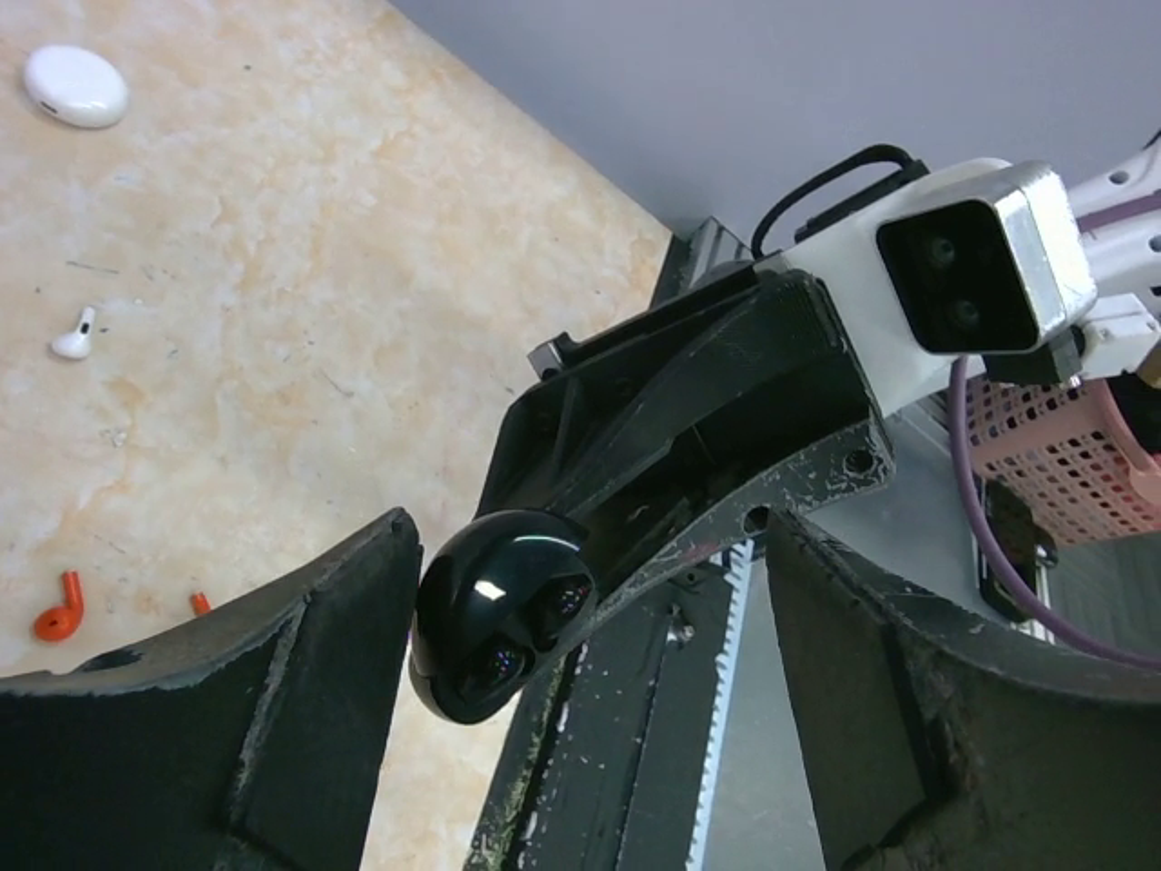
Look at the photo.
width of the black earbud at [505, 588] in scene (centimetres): 4.9
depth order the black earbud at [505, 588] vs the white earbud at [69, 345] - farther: white earbud
